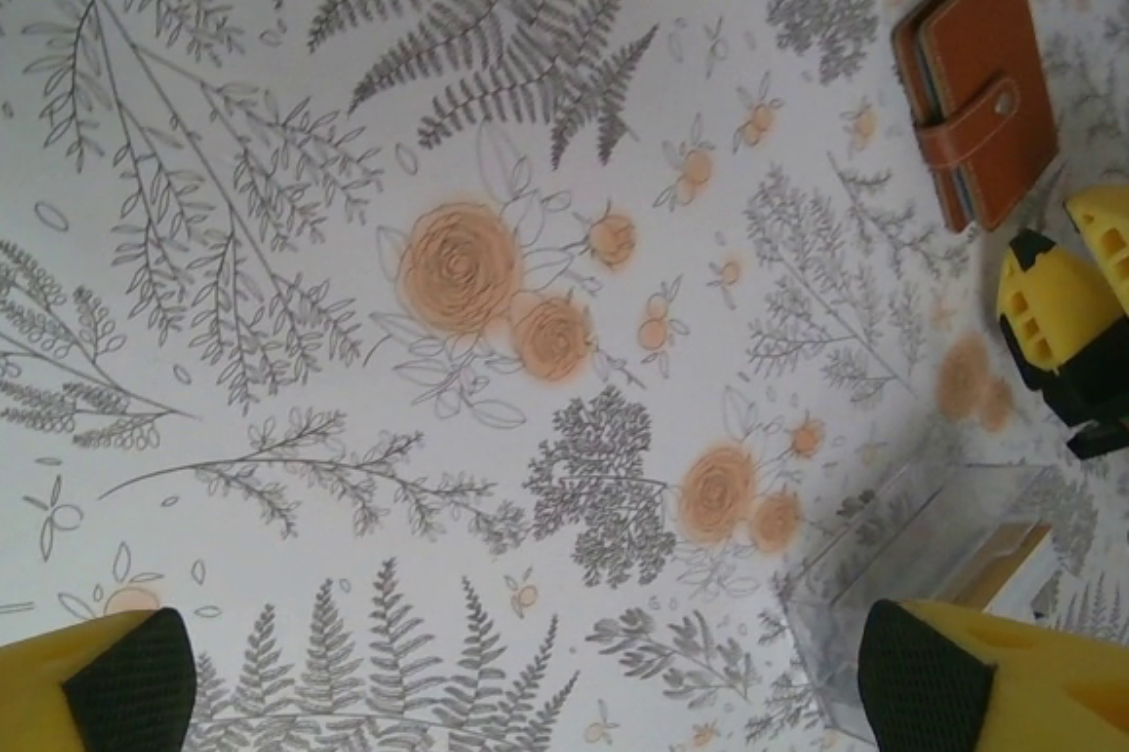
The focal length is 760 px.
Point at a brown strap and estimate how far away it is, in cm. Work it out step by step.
Pixel: (958, 137)
Edges: (925, 156), (1019, 93)
Span in pixels = √((1019 - 925)² + (156 - 93)²) = 113 px
True span ≈ 5.0 cm
Depth = focal length · true span / span in pixels = 760 · 5.0 / 113 = 33.6 cm
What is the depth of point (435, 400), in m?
0.233
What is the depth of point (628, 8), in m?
0.244
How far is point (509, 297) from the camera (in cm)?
24.1
